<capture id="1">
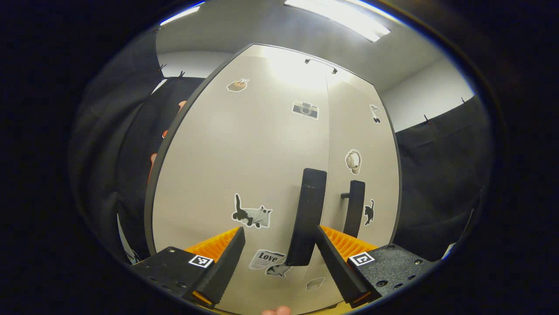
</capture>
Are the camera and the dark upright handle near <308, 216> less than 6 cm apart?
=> no
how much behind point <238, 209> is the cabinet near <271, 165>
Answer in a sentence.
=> Along the optical axis, the cabinet near <271, 165> lies beyond point <238, 209> by 2.8 cm.
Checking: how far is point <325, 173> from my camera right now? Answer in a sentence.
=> The distance between the camera and point <325, 173> comes out to 16.5 cm.
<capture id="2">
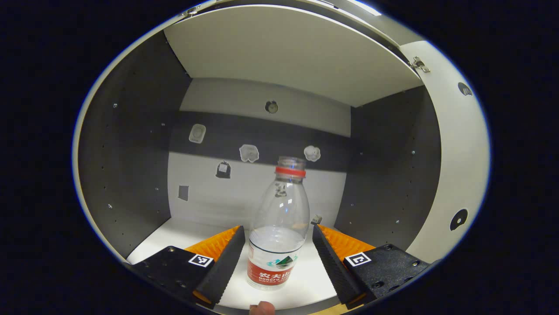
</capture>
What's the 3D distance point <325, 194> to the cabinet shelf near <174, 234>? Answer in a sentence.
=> The direct distance between point <325, 194> and the cabinet shelf near <174, 234> works out to 40.5 cm.
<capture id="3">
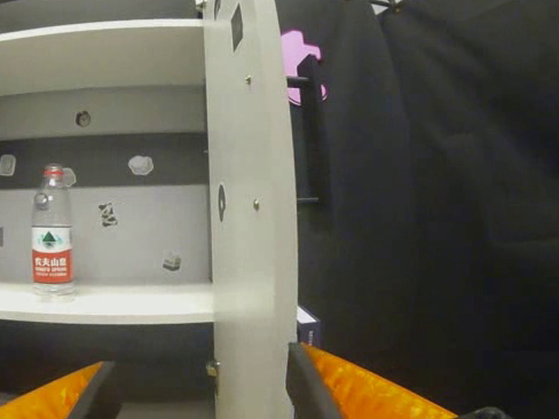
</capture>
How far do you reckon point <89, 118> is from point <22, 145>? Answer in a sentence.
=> The 3D distance between point <89, 118> and point <22, 145> comes to 17.2 cm.
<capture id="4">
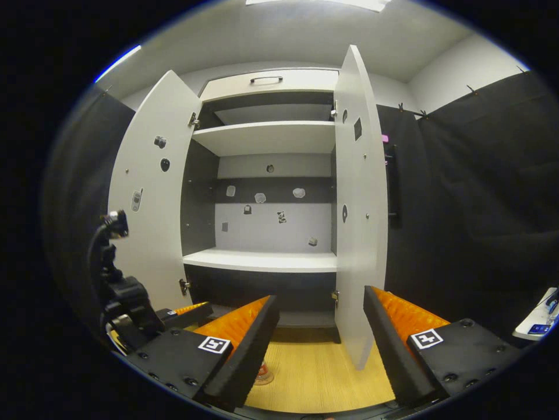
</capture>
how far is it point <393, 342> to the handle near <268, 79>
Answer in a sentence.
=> The real-world distance between point <393, 342> and the handle near <268, 79> is approximately 80.0 cm.
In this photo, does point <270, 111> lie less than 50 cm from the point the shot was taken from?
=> no
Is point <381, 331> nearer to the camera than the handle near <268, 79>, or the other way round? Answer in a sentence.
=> In the depth comparison of the handle near <268, 79> and point <381, 331>, the closer one is point <381, 331>.
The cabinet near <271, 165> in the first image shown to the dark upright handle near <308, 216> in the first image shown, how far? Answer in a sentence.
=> distance from the cabinet near <271, 165> in the first image shown to the dark upright handle near <308, 216> in the first image shown is roughly 9.1 cm
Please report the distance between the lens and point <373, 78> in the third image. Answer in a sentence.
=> The distance between the lens and point <373, 78> in the third image is 113.6 cm.
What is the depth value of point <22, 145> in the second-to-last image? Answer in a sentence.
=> Measured from the camera, point <22, 145> in the second-to-last image is 64.8 cm away.
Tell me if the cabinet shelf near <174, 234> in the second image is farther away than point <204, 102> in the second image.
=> no
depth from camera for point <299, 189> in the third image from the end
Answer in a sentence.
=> The distance between the camera and point <299, 189> in the third image from the end comes out to 12.9 cm.
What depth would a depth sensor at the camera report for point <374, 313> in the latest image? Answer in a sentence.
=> The scene depth at point <374, 313> in the latest image is 9.6 cm.
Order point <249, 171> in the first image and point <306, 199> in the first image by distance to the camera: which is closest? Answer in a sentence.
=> Between point <249, 171> in the first image and point <306, 199> in the first image, the lens is nearest to point <306, 199> in the first image.
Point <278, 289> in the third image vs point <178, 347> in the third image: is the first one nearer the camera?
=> yes
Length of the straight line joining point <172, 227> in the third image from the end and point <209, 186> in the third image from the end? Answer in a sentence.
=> Point <172, 227> in the third image from the end and point <209, 186> in the third image from the end are 16.8 cm apart.
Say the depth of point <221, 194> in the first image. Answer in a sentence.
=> From where the picture was taken, point <221, 194> in the first image is about 16.5 cm away.
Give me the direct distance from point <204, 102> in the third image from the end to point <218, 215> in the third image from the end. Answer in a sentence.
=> Point <218, 215> in the third image from the end lies at a distance from point <204, 102> in the third image from the end of about 31.7 cm.
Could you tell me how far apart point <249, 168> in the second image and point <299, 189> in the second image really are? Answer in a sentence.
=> The segment joining point <249, 168> in the second image and point <299, 189> in the second image has a length of 20.1 cm.
